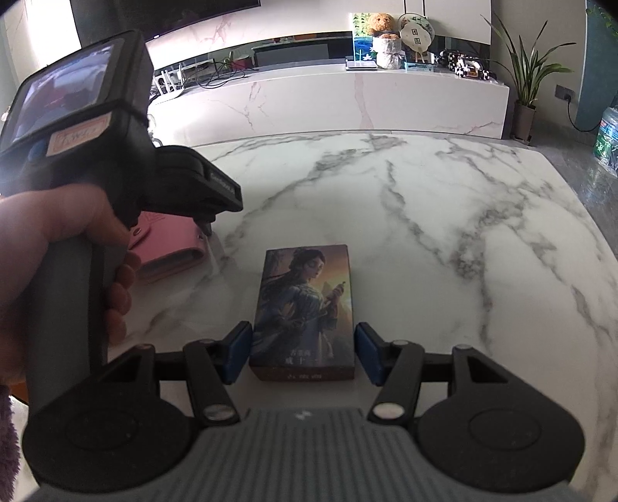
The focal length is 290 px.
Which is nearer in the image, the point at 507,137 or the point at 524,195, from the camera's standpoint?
the point at 524,195

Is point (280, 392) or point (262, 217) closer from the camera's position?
point (280, 392)

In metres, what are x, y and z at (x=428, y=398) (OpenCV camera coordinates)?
(0.069, 0.077, 0.137)

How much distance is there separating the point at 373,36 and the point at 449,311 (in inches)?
56.67

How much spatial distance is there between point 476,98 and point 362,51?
62.2 cm

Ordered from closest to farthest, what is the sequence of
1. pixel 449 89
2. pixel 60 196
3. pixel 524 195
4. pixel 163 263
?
pixel 60 196, pixel 163 263, pixel 524 195, pixel 449 89

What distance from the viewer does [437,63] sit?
3.695ft

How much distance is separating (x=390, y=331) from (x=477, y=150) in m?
0.300

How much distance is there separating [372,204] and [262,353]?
18.4cm

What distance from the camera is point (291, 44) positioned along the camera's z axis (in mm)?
1256

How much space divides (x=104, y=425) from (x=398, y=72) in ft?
4.719

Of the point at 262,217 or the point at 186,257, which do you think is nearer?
the point at 186,257

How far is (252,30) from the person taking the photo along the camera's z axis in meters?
1.164

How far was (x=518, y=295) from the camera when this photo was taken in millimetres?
174

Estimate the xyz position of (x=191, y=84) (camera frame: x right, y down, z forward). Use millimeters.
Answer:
(-658, -1020, 1363)

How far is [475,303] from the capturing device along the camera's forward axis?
0.177 m

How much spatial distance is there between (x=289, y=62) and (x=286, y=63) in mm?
18

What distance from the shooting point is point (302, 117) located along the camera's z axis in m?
1.306

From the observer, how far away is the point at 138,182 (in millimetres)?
126

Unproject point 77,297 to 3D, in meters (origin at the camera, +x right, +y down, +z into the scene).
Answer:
(-0.093, 0.015, 0.090)

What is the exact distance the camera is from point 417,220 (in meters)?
0.240

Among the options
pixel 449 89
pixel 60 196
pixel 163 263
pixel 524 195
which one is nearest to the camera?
pixel 60 196

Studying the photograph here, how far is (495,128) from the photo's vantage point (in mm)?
1152
